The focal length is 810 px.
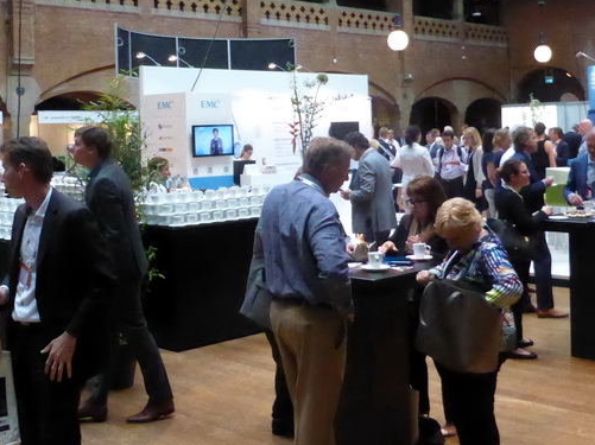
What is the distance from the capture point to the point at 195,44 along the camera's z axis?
1313cm

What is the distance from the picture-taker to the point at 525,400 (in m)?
4.52

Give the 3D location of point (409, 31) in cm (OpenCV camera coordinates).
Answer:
(279, -478, 1975)

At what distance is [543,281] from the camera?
251 inches

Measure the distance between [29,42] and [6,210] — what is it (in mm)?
8582

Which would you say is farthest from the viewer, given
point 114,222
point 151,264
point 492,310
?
point 151,264

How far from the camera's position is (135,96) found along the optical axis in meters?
14.2

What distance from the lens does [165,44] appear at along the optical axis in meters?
12.9

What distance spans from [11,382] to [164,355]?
2.64m

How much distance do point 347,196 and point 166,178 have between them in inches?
59.3

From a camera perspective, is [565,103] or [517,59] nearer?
[565,103]

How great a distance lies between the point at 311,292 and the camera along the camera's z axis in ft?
9.57

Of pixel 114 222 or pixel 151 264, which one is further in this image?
pixel 151 264

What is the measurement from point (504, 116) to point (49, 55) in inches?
386

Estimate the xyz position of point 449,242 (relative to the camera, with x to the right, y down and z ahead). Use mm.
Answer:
(591, 74, 3170)

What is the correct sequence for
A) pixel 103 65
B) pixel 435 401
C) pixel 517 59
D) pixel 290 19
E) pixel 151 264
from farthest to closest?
pixel 517 59 → pixel 290 19 → pixel 103 65 → pixel 151 264 → pixel 435 401

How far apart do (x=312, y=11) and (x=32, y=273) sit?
52.5 ft

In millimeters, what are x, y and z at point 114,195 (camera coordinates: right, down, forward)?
(-897, -138, 3952)

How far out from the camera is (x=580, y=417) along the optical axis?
13.9ft

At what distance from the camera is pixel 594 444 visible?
3.87 metres

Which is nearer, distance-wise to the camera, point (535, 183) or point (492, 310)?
point (492, 310)

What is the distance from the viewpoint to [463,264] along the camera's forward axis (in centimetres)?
315

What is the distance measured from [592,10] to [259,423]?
19193 millimetres
